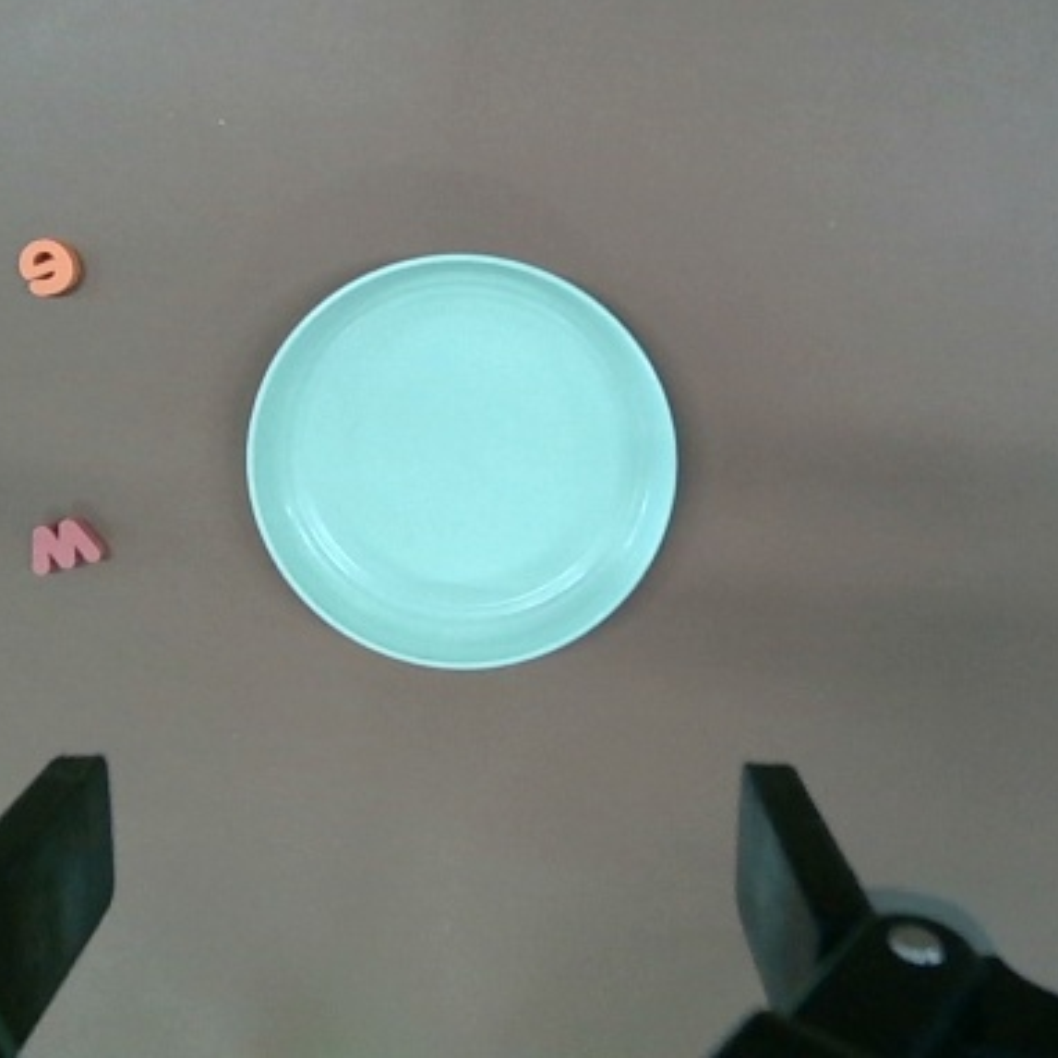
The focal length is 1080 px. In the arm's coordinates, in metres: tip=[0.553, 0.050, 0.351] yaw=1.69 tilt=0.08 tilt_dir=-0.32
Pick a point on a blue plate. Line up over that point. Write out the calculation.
Blue plate: pixel (463, 441)
Spot straight below the gripper: (498, 388)
Error right in the image ≈ -0.017 m
Error up in the image ≈ -0.026 m
Image right, in the arm's axes = (cos(yaw), sin(yaw)) = (cos(1.69), sin(1.69)) = (-0.119, 0.993)
Image up, in the arm's axes = (-sin(yaw), cos(yaw)) = (-0.993, -0.119)
Move = error right * image right + error up * image up = -0.017 * (-0.119, 0.993) + (-0.026) * (-0.993, -0.119) = (0.028, -0.014) m
New position = tip + move = (0.553, 0.050) + (0.028, -0.014) = (0.581, 0.036) m
Length of the move = sqrt(0.028^2 + (-0.014)^2) = 0.031 m
Lined up before the move (within 0.02 m)? 0.031 >= 0.02, so no
